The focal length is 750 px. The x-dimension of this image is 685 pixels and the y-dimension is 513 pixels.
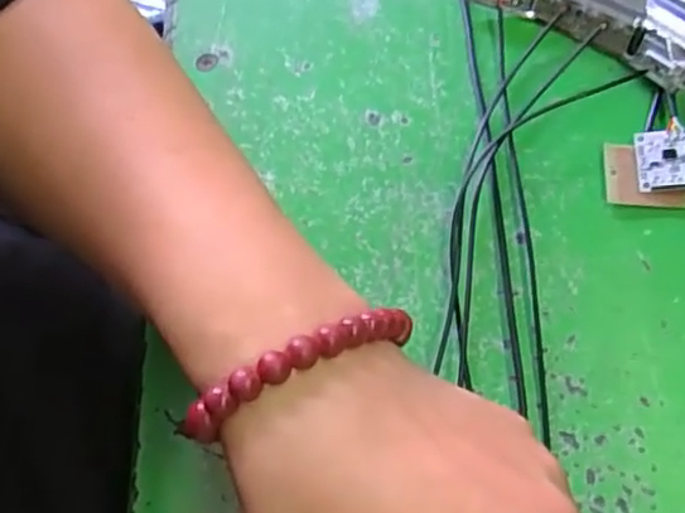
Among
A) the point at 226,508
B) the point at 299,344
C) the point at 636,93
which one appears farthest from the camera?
the point at 636,93

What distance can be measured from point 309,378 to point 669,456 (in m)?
0.135

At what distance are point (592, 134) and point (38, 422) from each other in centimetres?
23.6

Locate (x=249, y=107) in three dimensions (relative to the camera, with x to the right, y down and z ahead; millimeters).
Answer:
(-38, -62, 310)

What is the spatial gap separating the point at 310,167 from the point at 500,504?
6.27 inches

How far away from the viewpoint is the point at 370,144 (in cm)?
29.6

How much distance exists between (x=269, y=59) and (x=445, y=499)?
0.206m

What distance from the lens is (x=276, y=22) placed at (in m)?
0.323

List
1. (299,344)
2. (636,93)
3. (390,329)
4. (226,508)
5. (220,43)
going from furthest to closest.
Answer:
(220,43) → (636,93) → (226,508) → (390,329) → (299,344)

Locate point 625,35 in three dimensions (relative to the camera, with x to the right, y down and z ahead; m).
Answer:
(0.113, -0.088, 0.290)

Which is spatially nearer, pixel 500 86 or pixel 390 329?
pixel 390 329

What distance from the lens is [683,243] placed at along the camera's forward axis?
26.5 cm

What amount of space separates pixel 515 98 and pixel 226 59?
12.4cm

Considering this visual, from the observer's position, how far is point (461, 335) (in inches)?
10.38

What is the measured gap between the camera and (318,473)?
0.568 feet

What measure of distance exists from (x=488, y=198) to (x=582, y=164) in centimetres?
3.9

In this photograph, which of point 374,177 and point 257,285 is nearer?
point 257,285

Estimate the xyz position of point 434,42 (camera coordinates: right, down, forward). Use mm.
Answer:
(39, -90, 308)

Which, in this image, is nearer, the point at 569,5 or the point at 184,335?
the point at 184,335

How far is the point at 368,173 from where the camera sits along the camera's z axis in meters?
0.292

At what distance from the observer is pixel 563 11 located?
0.977 feet

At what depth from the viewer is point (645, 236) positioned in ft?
0.883

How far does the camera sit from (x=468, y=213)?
275 mm
